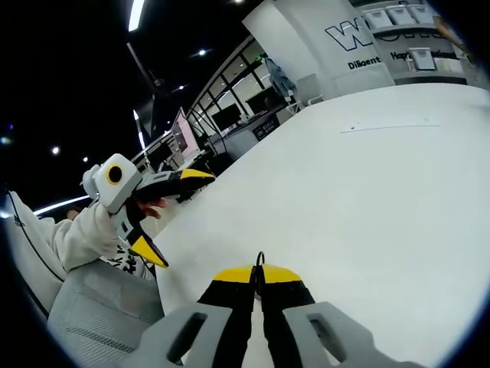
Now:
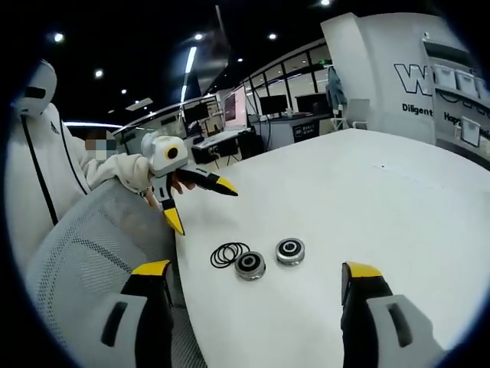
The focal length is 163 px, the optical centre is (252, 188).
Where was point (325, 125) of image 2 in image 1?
[282, 116]
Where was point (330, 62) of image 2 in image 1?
[265, 55]
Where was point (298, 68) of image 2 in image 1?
[239, 73]
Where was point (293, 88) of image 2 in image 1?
[241, 94]
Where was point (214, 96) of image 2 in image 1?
[171, 131]
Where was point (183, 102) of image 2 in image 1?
[145, 148]
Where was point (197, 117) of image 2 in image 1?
[163, 158]
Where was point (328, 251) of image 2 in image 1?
[322, 267]
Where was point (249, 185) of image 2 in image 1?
[217, 212]
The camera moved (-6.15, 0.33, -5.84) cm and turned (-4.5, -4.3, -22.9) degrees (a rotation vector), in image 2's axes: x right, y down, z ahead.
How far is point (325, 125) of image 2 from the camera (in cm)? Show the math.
Same point in image 1: (282, 116)
Lens distortion: too large to triangulate
Depth by eye: about 216.2 cm
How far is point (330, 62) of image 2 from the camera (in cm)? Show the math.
Same point in image 1: (265, 55)
Lens distortion: too large to triangulate
Depth by eye: about 242.0 cm
